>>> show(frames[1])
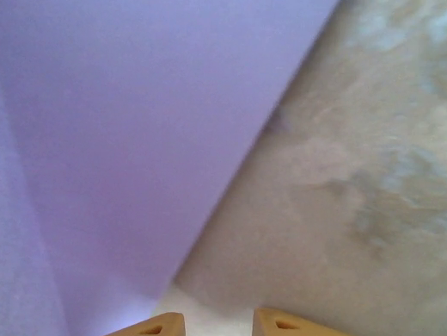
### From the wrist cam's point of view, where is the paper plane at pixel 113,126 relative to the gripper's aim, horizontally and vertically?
left: 30 mm, up: 49 mm

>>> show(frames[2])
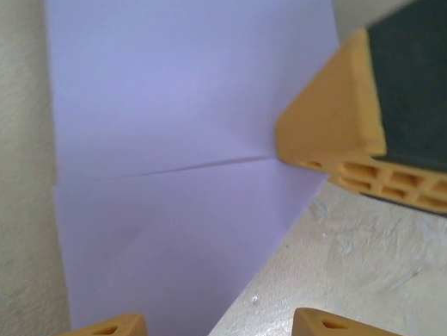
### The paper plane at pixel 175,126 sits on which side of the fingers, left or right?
left

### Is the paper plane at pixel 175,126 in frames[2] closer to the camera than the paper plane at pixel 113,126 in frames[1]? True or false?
false

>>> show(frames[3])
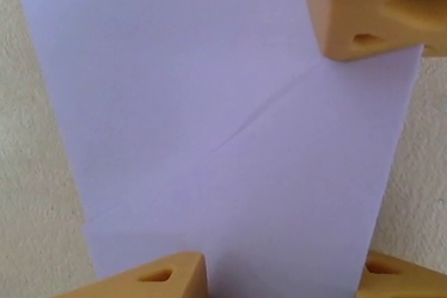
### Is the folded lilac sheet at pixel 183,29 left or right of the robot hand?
left

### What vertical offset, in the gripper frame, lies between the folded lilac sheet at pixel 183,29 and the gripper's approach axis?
up: 38 mm

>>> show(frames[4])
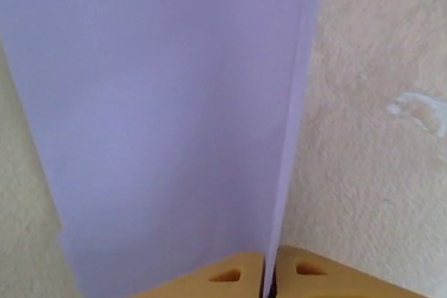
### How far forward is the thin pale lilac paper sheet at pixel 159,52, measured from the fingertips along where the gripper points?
26 mm

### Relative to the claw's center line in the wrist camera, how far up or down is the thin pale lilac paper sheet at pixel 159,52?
up: 36 mm

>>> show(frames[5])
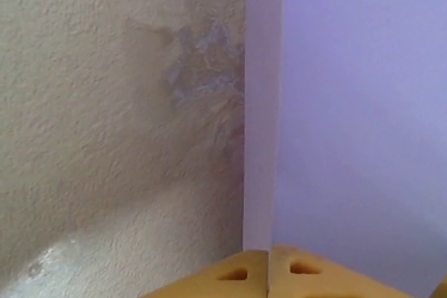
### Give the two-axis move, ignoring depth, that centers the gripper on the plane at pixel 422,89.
right: 34 mm, up: 29 mm

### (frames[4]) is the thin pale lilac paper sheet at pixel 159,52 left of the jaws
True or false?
true

